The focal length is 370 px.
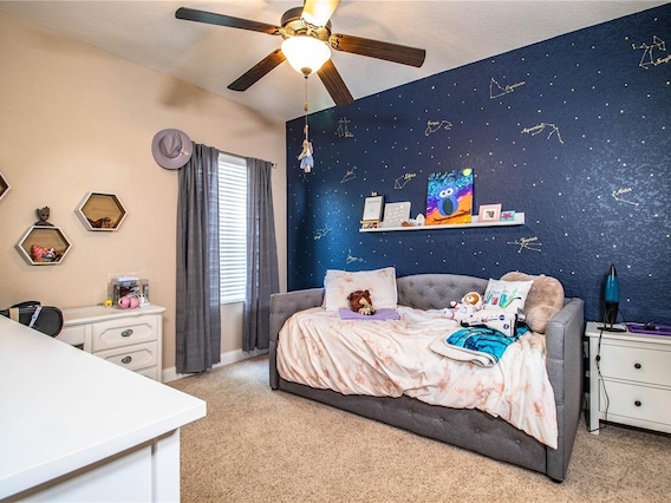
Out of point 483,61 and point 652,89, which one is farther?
point 483,61

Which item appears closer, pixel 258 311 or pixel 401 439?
pixel 401 439

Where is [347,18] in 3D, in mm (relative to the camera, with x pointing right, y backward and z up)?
(84, -2393, 1529)

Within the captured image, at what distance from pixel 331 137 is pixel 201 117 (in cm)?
132

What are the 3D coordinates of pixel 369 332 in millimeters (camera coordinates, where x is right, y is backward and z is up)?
(226, -2415, -536)

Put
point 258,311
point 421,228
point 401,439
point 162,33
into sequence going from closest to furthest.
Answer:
point 401,439
point 162,33
point 421,228
point 258,311

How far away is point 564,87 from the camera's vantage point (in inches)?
103

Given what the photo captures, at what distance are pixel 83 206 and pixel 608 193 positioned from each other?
3.73 meters

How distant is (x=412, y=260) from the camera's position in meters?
3.38

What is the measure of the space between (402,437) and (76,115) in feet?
10.3

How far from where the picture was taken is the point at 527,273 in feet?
9.10

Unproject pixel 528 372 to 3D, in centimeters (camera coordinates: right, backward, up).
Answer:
(95, -178, -60)

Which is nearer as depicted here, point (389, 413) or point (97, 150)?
point (389, 413)

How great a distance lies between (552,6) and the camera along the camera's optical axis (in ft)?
7.51

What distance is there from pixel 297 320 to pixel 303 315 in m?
0.07

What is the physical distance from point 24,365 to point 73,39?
9.45ft

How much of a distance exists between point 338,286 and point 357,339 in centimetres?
89

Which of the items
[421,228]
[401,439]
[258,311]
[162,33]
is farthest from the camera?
[258,311]

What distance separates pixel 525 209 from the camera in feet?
9.16

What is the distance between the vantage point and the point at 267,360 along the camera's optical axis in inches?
148

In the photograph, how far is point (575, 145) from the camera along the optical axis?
2571 millimetres

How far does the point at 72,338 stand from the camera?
233 centimetres

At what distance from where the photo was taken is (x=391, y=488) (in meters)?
1.71
